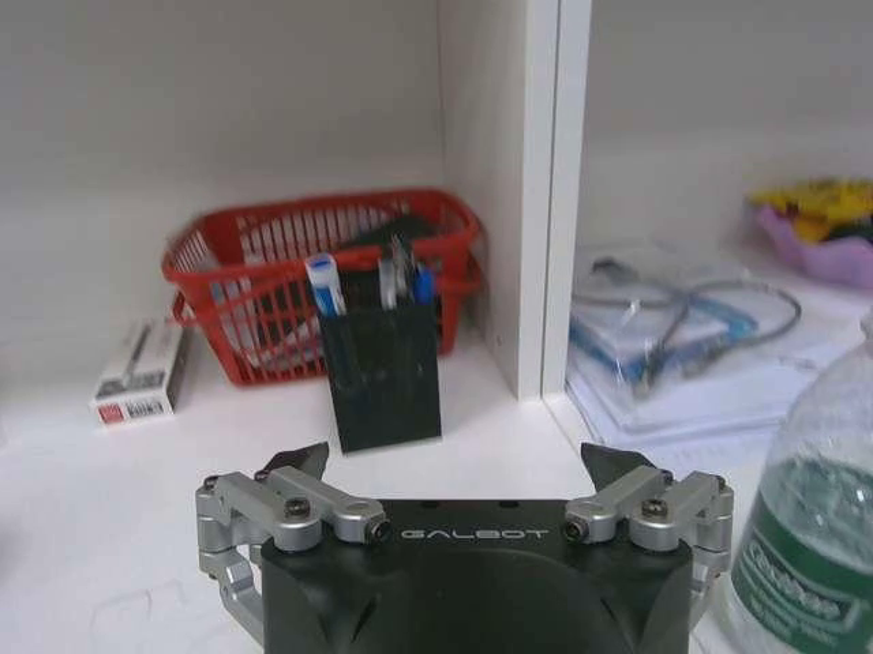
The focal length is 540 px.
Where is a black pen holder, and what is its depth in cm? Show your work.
Position in the image: (379, 375)
Opposite edges: (330, 384), (436, 366)
Span in the image = sqrt((436 - 330)^2 + (384 - 366)^2) = 108 px
True span: about 6.9 cm
Distance = focal length * true span / span in the image = 540 * 6.9 / 108 = 34.5 cm
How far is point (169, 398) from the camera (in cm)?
42.4
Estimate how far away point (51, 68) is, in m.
0.451
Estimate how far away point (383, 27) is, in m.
0.483
